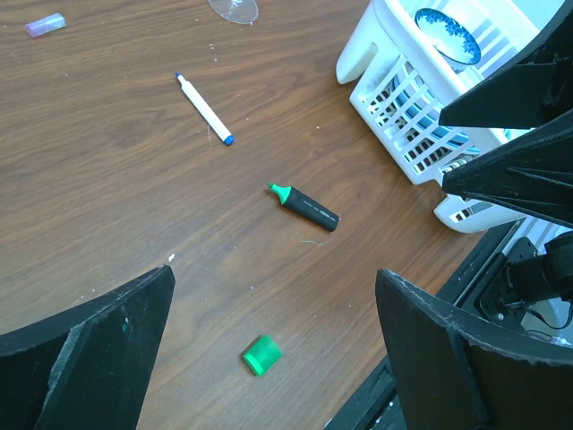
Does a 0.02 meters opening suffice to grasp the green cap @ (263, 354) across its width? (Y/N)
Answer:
N.
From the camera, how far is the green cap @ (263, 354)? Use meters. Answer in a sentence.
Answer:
I'd estimate 0.336 meters.
